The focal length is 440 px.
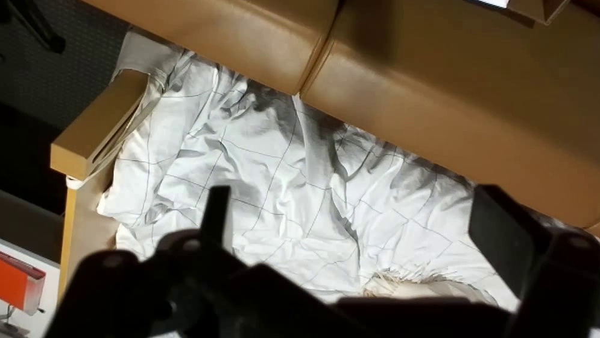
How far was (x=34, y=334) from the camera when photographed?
184.4 centimetres

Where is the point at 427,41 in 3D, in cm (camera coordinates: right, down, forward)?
(21.3, -21.4, 75.2)

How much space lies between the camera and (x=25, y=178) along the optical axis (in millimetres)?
2324

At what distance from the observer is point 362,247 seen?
4.050ft

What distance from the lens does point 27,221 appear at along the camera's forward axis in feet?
7.180

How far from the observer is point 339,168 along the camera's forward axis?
1.075m

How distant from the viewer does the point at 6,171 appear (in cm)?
231.5

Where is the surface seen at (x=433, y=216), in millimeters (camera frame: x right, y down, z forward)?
(329, 117, 1121)

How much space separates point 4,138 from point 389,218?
2.023 metres

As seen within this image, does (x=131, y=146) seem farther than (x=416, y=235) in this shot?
No

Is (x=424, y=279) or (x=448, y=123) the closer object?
(x=448, y=123)

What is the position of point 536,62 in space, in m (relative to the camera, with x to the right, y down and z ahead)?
(0.420, -0.190, 0.815)

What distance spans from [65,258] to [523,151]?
3.179 ft

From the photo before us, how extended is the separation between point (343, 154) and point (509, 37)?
42.2 centimetres

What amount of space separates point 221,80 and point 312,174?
30.9cm

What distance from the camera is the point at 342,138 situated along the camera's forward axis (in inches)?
42.07

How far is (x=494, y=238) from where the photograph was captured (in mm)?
152

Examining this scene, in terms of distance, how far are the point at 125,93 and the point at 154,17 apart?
0.708ft

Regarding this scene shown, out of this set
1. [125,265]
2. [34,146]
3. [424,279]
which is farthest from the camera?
[34,146]

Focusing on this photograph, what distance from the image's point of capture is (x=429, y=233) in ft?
3.768

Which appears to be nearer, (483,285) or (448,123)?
(448,123)

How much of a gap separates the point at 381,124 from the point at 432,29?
0.181 meters

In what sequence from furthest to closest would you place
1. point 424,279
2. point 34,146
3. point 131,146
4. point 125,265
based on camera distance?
point 34,146, point 424,279, point 131,146, point 125,265
